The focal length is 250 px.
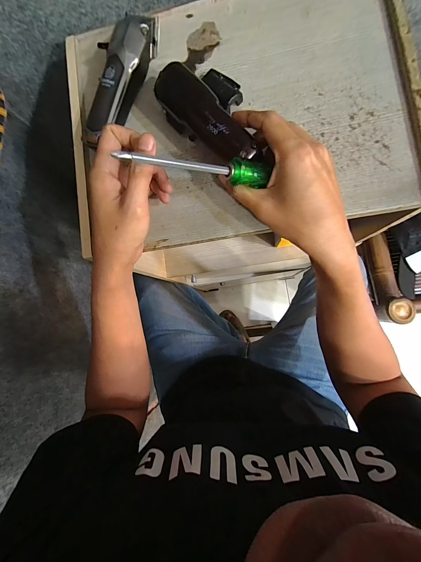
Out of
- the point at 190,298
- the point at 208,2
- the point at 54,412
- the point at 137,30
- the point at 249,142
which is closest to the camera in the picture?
the point at 249,142

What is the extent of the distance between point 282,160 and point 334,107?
134 millimetres

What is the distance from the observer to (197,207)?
1.000ft

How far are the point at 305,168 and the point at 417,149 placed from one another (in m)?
0.153

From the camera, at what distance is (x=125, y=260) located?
0.269 metres

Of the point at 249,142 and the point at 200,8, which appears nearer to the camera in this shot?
the point at 249,142

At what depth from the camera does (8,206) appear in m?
0.504

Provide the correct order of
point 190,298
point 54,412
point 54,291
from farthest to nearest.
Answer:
point 190,298 > point 54,291 > point 54,412

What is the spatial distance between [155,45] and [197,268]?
15.00 inches

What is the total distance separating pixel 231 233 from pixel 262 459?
0.259m

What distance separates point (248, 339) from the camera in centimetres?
97.9

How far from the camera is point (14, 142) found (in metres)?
0.542

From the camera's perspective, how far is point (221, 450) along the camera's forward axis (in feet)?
0.934

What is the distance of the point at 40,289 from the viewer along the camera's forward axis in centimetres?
54.0

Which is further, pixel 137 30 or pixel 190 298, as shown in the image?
pixel 190 298

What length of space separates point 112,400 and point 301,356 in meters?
0.382

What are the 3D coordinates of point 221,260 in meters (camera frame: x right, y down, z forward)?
(0.026, -0.046, 0.580)

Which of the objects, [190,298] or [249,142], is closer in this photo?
[249,142]

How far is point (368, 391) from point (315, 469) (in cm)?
14.8

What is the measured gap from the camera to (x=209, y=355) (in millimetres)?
574

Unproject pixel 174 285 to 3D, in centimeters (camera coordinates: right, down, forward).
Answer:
(-10.0, 1.2, 69.8)

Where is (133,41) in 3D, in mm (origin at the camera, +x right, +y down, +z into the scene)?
(-86, -270, 287)

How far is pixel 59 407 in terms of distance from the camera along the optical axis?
21.05 inches
